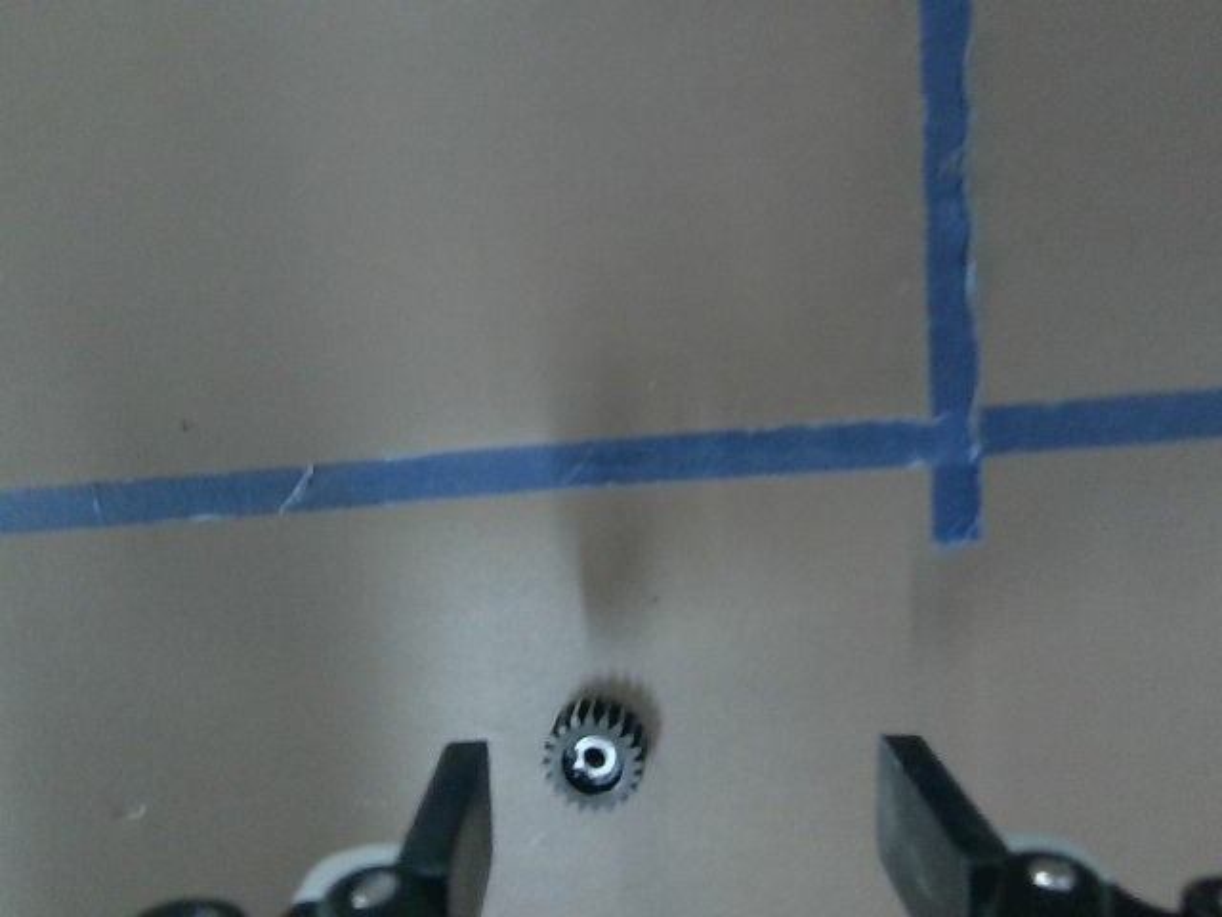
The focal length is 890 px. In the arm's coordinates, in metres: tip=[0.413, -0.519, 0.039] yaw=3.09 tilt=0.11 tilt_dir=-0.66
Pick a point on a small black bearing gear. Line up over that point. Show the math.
Small black bearing gear: at (596, 744)
Spot straight below the gripper: (684, 715)
Gap right in the picture: about -0.019 m
Gap up in the picture: about -0.006 m
Picture right, in the arm's axes = (cos(yaw), sin(yaw)) = (cos(3.09), sin(3.09)) = (-0.999, 0.052)
Picture up, in the arm's axes = (-sin(yaw), cos(yaw)) = (-0.052, -0.999)
Move = gap right * picture right + gap up * picture up = -0.019 * (-0.999, 0.052) + (-0.006) * (-0.052, -0.999) = (0.019, 0.005) m
Target = tip + move = (0.413, -0.519) + (0.019, 0.005) = (0.432, -0.514) m
Length of the move = sqrt(0.019^2 + 0.005^2) = 0.01965 m
Lined up before the move (within 0.02 m)? 0.01965 < 0.02, so yes
